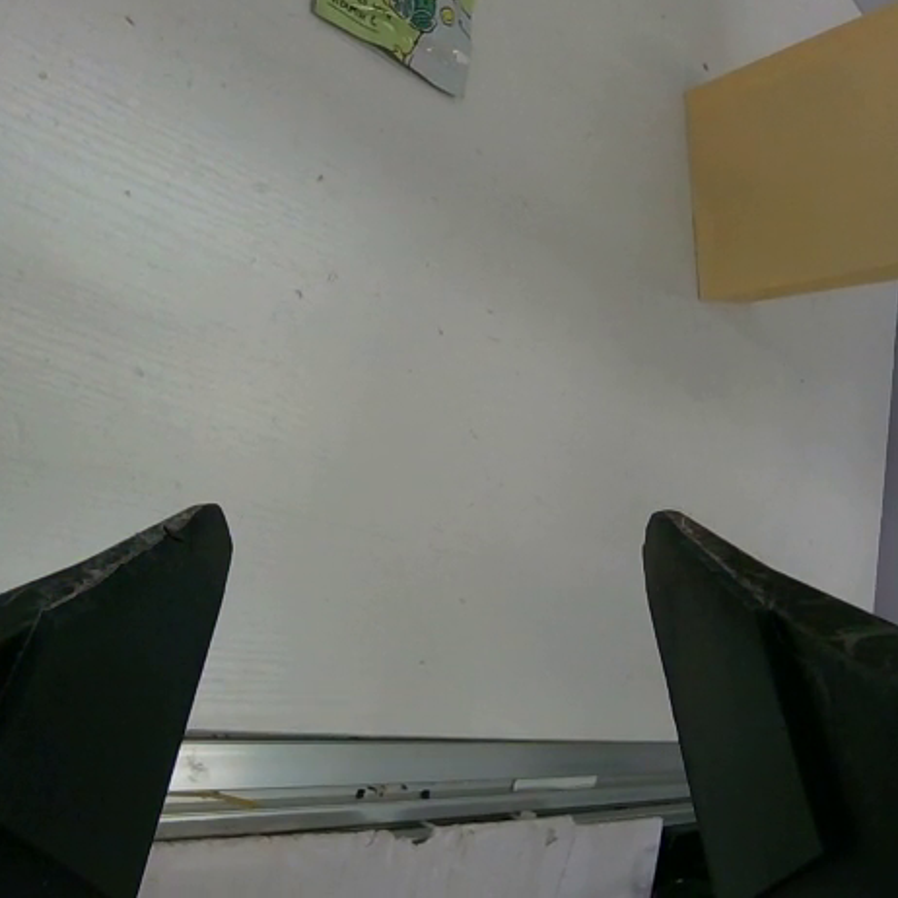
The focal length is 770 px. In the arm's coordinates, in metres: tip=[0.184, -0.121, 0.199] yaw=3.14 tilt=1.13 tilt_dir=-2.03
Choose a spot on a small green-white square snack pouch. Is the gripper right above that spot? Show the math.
Small green-white square snack pouch: at (411, 12)
Where the gripper would land: (109, 505)
Error right in the image ≈ 0.130 m
Error up in the image ≈ 0.241 m
Image right, in the arm's axes = (cos(yaw), sin(yaw)) = (cos(3.14), sin(3.14)) = (-1.000, 0.002)
Image up, in the arm's axes = (-sin(yaw), cos(yaw)) = (-0.002, -1.000)
Move = error right × image right + error up × image up = 0.130 × (-1.000, 0.002) + 0.241 × (-0.002, -1.000) = (-0.130, -0.241) m
Target = tip + move = (0.184, -0.121) + (-0.130, -0.241) = (0.054, -0.362) m
Distance to move = √((-0.130)² + (-0.241)²) = 0.274 m
Lined up (within 0.02 m)? 0.274 ≥ 0.02, so no
